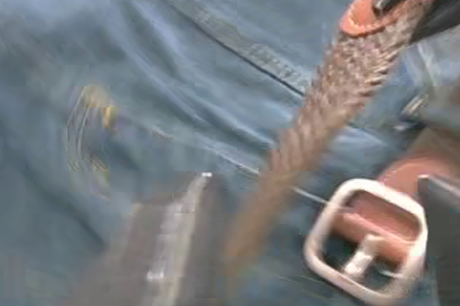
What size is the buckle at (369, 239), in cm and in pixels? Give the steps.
Actual size ≈ 4.6 cm
Edges: (322, 211), (422, 271)
Size in the image = √((422 − 322)² + (271 − 211)²) = 117 px
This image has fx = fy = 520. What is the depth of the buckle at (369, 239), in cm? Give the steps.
Distance = focal length × actual size ÷ size in the image = 520 × 4.6 ÷ 117 = 20.4 cm
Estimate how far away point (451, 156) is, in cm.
23.3
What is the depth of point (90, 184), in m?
0.22
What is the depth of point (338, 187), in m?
0.23
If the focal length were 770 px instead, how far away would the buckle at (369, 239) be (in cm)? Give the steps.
Distance = focal length × actual size ÷ size in the image = 770 × 4.6 ÷ 117 = 30.3 cm
